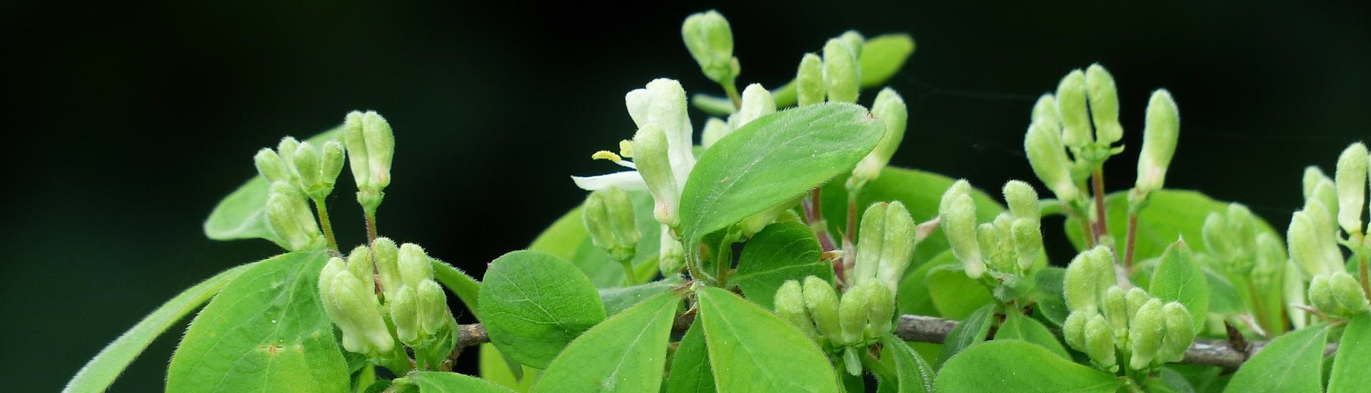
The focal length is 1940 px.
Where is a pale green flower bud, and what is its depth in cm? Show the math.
Position in the image: (369, 156)
Edges: (366, 111), (373, 214)
Size in pixels = √((373 - 366)² + (214 - 111)²) = 103 px
True size ≈ 1.5 cm
Distance = focal length × true size / size in pixels = 1940 × 1.5 / 103 = 28.3 cm
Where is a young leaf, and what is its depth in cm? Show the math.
Position in the image: (773, 163)
Edges: (680, 211), (872, 117)
Size in pixels = √((872 - 680)² + (211 - 117)²) = 214 px
True size ≈ 2.6 cm
Distance = focal length × true size / size in pixels = 1940 × 2.6 / 214 = 23.6 cm
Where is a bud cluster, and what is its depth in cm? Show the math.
Position in the image: (1120, 318)
Edges: (1065, 281), (1181, 359)
Size in pixels = √((1181 - 1065)² + (359 - 281)²) = 140 px
True size ≈ 1.8 cm
Distance = focal length × true size / size in pixels = 1940 × 1.8 / 140 = 24.9 cm
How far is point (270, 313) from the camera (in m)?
0.253
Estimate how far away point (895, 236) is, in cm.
26.5
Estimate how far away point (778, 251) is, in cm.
25.5
